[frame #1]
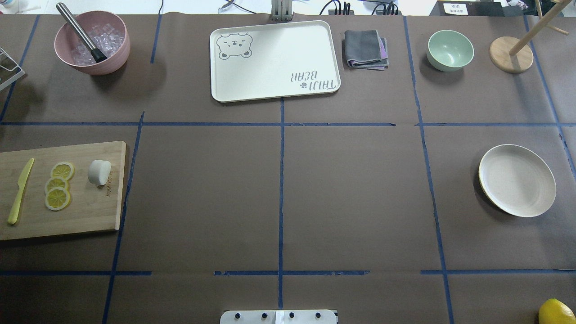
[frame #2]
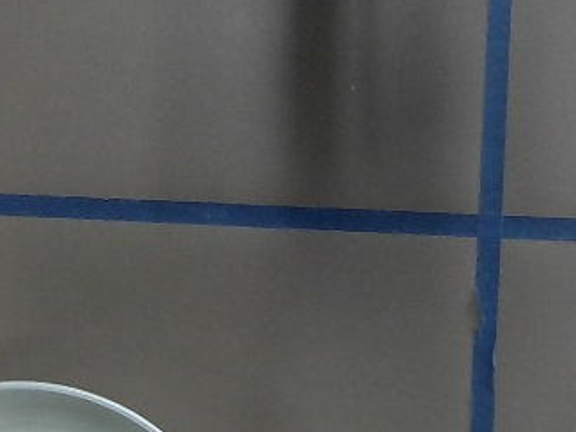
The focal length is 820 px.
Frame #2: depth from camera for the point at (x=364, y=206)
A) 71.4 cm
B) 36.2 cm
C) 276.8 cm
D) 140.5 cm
B) 36.2 cm

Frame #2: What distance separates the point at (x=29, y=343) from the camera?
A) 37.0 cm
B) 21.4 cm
A) 37.0 cm

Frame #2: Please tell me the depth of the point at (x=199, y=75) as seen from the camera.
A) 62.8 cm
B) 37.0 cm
B) 37.0 cm

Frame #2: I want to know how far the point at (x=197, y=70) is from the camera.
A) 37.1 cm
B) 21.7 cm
A) 37.1 cm

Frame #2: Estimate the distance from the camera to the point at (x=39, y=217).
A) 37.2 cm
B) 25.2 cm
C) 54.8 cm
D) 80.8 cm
A) 37.2 cm

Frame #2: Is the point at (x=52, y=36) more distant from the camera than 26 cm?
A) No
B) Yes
B) Yes

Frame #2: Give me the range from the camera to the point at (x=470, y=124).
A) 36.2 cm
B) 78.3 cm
A) 36.2 cm

